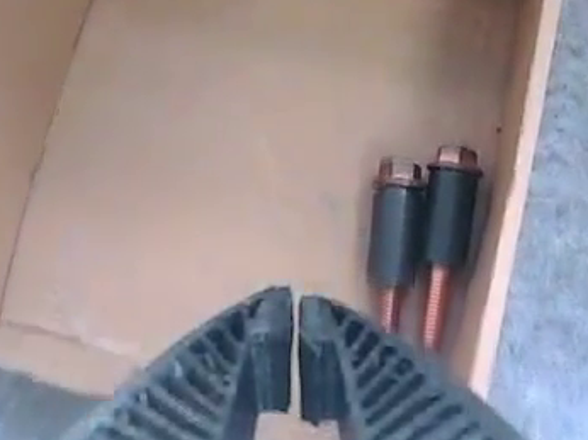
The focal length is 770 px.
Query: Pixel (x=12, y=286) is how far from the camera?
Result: 32.3 cm
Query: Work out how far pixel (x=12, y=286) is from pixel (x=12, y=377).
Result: 3.5 cm
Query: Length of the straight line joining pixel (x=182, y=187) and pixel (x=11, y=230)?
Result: 6.8 cm
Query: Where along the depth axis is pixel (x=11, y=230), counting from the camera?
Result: 31.9 cm
